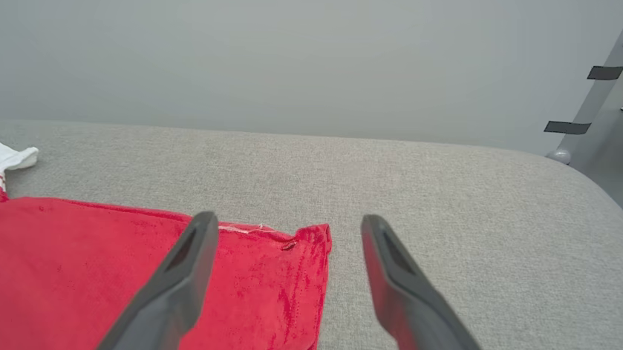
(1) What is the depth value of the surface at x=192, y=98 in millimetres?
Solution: roughly 634mm
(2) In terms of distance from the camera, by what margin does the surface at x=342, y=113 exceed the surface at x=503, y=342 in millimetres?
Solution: roughly 404mm
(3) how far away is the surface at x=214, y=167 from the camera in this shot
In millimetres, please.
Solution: roughly 349mm
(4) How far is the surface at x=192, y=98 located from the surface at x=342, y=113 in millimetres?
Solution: roughly 264mm
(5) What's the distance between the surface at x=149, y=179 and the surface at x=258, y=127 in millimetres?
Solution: roughly 353mm
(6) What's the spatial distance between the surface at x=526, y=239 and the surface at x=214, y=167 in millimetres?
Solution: roughly 275mm
